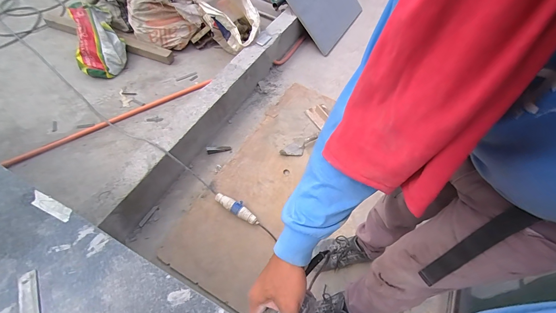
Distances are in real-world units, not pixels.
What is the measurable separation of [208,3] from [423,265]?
165.9cm

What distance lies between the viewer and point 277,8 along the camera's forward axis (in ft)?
6.63

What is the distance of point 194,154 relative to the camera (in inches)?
51.41

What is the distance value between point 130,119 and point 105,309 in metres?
1.21

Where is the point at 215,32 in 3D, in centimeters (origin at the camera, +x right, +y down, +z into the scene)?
(-39.1, -77.8, 168.8)

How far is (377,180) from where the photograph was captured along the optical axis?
0.31 metres

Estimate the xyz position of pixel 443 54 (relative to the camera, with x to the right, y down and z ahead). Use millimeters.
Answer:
(126, -78, 205)

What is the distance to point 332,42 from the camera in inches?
83.01

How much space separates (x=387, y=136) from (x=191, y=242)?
3.326 feet

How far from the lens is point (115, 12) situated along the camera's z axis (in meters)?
1.77

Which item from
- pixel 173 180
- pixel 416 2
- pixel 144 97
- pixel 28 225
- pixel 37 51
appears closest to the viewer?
pixel 416 2

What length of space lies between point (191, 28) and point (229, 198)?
1.22 metres

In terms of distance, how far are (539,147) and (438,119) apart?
0.319 feet

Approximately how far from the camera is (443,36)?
0.650ft

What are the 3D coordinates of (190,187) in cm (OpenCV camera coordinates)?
(-40.9, 14.3, 124.6)

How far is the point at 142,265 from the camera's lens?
47.4 centimetres

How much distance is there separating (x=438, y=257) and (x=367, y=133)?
0.39 meters

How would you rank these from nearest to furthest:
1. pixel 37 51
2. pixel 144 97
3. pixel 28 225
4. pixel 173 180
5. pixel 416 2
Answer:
pixel 416 2 < pixel 28 225 < pixel 173 180 < pixel 144 97 < pixel 37 51

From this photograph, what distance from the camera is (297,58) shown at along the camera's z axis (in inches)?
72.57

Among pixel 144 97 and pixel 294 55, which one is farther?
pixel 294 55

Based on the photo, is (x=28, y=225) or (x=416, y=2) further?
(x=28, y=225)

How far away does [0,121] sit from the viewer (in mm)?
1408
